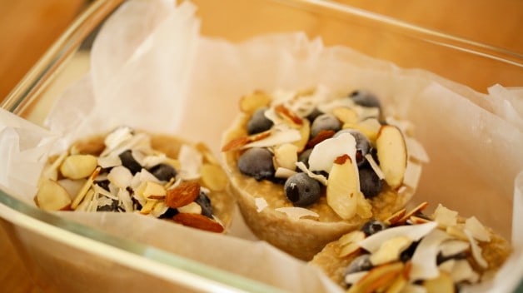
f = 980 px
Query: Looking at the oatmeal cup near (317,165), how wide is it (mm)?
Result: 67
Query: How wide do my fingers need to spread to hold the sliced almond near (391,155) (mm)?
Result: 10
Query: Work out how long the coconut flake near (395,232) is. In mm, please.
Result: 24
